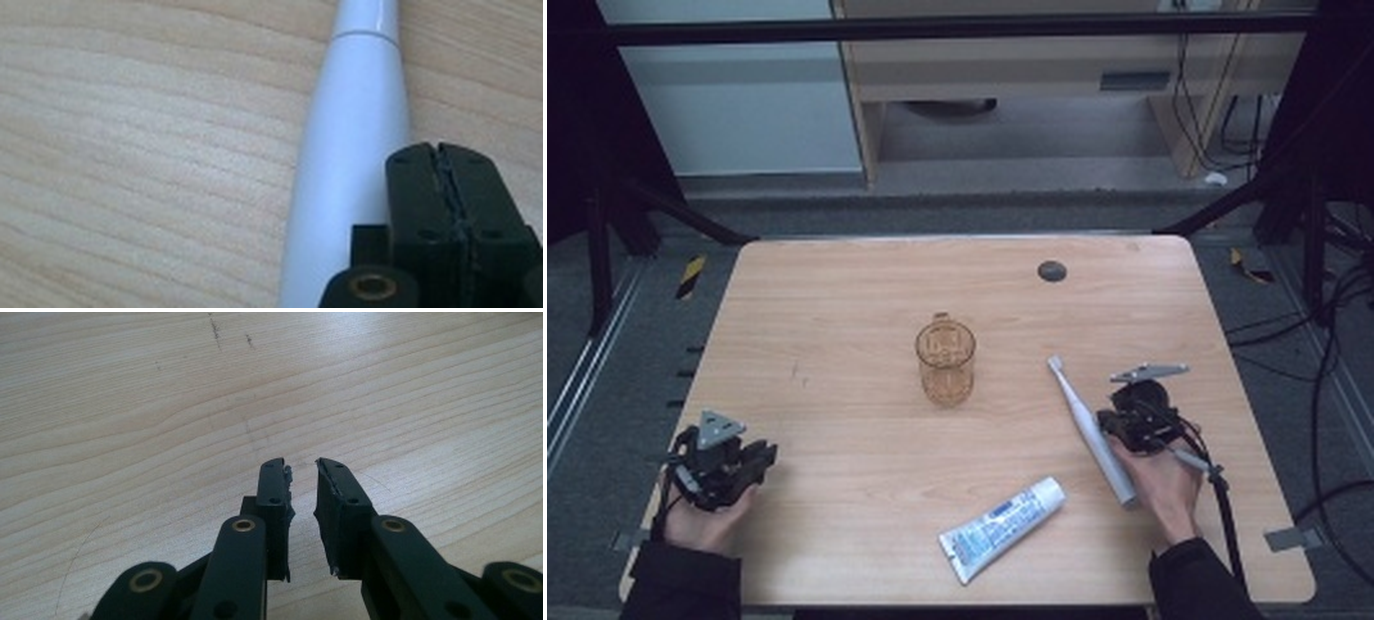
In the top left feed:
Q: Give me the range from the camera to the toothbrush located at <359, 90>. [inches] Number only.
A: 4.3
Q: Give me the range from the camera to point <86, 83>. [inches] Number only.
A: 6.3
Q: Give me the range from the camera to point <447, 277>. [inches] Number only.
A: 2.9
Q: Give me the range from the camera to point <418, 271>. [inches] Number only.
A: 2.9
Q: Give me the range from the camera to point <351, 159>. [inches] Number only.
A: 4.0
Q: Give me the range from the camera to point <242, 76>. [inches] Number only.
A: 5.9
